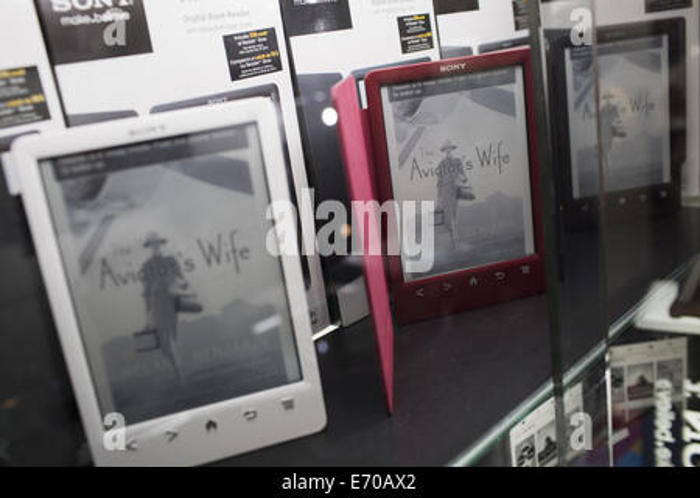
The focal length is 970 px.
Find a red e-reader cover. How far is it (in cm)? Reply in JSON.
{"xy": [372, 220], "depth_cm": 61.3}
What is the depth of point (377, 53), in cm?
75.8
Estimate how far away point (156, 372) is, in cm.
55.2
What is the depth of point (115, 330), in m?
0.542
